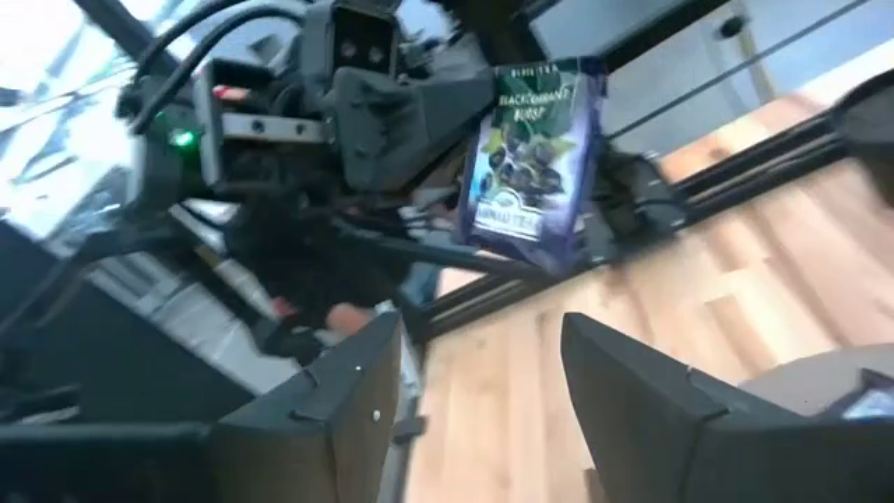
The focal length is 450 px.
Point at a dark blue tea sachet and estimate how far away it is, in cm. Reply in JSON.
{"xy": [535, 148], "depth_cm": 17.4}
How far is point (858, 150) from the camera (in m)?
0.404
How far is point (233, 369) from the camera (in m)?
3.509
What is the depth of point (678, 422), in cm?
6.4
